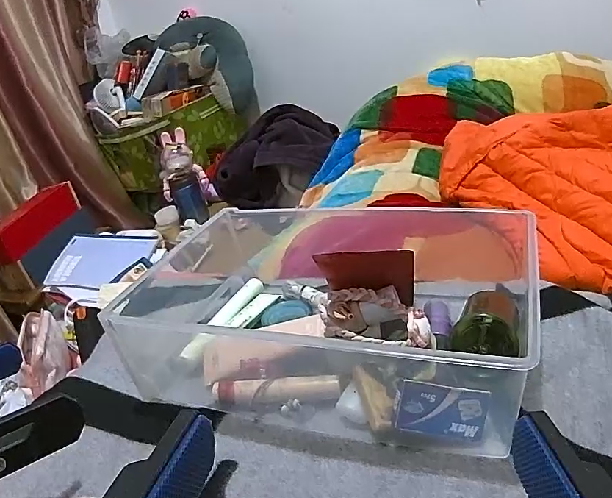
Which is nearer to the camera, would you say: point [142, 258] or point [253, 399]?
Point [253, 399]
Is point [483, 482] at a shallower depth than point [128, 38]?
Yes
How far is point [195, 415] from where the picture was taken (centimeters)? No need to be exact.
11cm
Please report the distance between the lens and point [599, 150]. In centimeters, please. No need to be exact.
53cm
